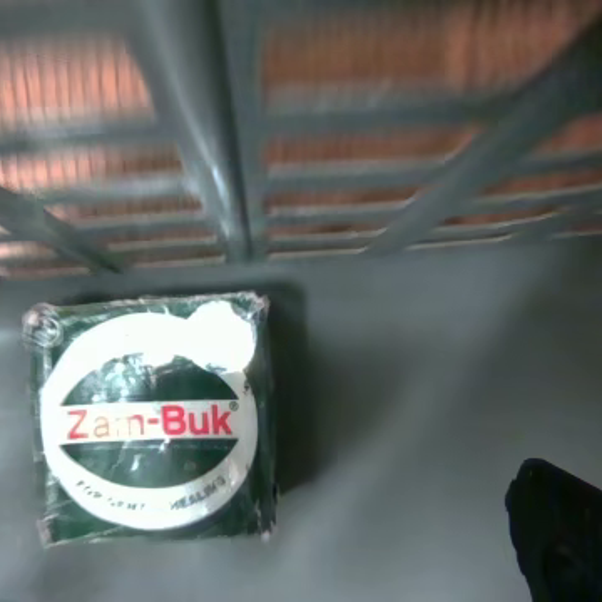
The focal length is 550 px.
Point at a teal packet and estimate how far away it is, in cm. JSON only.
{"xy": [151, 377], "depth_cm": 13.9}
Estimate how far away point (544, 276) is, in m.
0.149
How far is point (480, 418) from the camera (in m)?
0.154
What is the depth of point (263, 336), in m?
0.141
